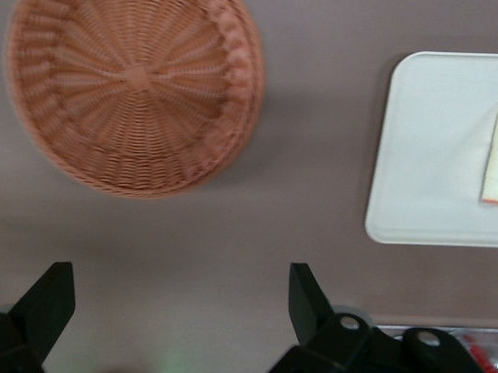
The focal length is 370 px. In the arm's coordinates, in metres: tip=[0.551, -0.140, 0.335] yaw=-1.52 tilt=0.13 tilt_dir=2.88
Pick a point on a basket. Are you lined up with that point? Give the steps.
Basket: pixel (133, 65)
Where the gripper would land: (210, 120)
Gap right in the picture ≈ -0.094 m
Gap up in the picture ≈ 0.069 m
Picture right, in the arm's axes = (cos(yaw), sin(yaw)) = (cos(-1.52), sin(-1.52)) = (0.051, -0.999)
Picture up, in the arm's axes = (-sin(yaw), cos(yaw)) = (0.999, 0.051)
Move = gap right · picture right + gap up · picture up = -0.094 · (0.051, -0.999) + 0.069 · (0.999, 0.051) = (0.064, 0.097) m
Target = tip + move = (0.551, -0.140) + (0.064, 0.097) = (0.615, -0.043) m
Length of the move = √(0.064² + 0.097²) = 0.116 m
Lined up (within 0.02 m)? 0.116 ≥ 0.02, so no
